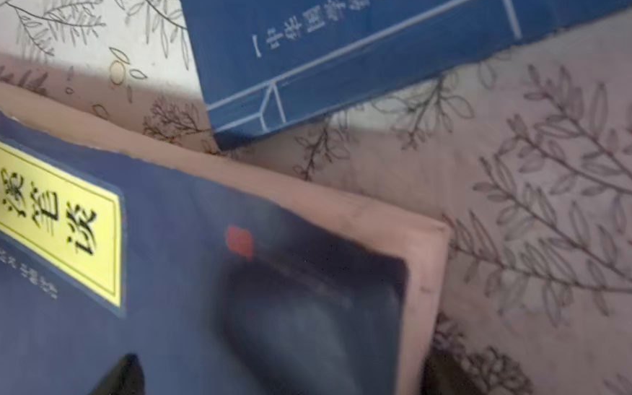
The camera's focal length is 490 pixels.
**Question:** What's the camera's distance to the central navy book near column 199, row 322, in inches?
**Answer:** 4.6 inches.

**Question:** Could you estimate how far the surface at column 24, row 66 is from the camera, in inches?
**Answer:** 6.6 inches.

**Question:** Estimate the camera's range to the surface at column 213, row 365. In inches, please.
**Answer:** 4.6 inches.

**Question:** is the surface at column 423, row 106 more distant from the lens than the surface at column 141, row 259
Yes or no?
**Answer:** No.

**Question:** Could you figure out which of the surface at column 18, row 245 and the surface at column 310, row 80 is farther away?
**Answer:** The surface at column 18, row 245.

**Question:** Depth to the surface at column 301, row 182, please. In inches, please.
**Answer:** 4.1 inches.

